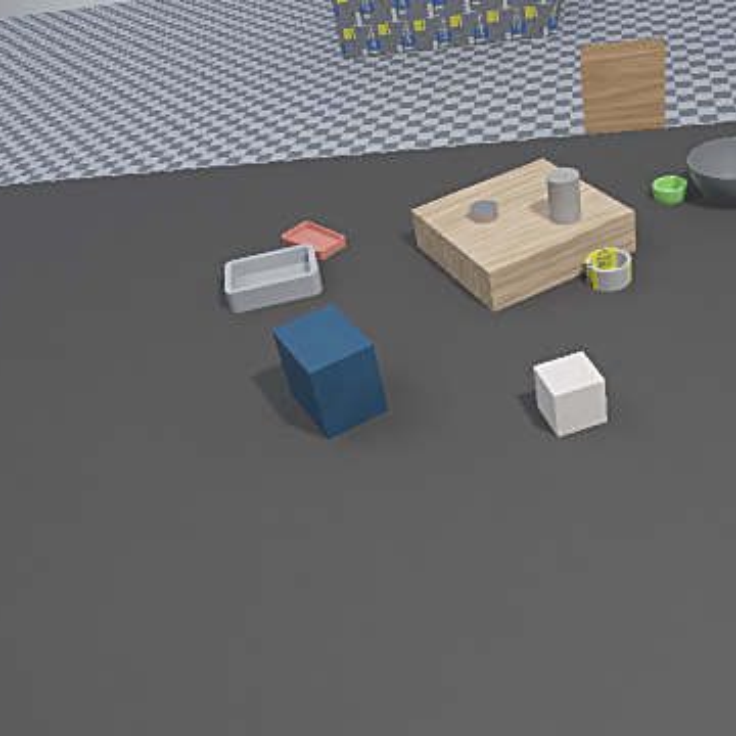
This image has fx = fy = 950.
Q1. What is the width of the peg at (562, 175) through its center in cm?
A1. Approx. 3.1 centimetres.

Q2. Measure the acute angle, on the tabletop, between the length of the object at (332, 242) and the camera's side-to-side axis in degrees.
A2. Approx. 48°.

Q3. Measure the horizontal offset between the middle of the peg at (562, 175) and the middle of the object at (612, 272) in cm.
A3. Approx. 6.1 centimetres.

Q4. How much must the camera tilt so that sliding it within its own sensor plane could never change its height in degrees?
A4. Approx. 54°.

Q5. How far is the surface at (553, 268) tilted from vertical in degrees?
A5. Approx. 0°.

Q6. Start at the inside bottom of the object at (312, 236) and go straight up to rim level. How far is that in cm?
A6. Approx. 0.8 centimetres.

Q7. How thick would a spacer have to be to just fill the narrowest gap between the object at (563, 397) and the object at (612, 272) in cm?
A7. Approx. 14.6 centimetres.

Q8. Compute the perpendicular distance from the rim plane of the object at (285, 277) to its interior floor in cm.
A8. Approx. 1.7 centimetres.

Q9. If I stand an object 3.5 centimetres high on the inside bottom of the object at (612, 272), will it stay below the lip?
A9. No.

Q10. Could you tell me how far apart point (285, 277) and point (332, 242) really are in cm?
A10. Approx. 8.2 centimetres.

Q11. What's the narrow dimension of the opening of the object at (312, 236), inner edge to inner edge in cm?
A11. Approx. 3.5 centimetres.

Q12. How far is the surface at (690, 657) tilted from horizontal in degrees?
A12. Approx. 0°.

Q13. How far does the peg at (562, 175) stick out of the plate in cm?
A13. Approx. 4.5 centimetres.

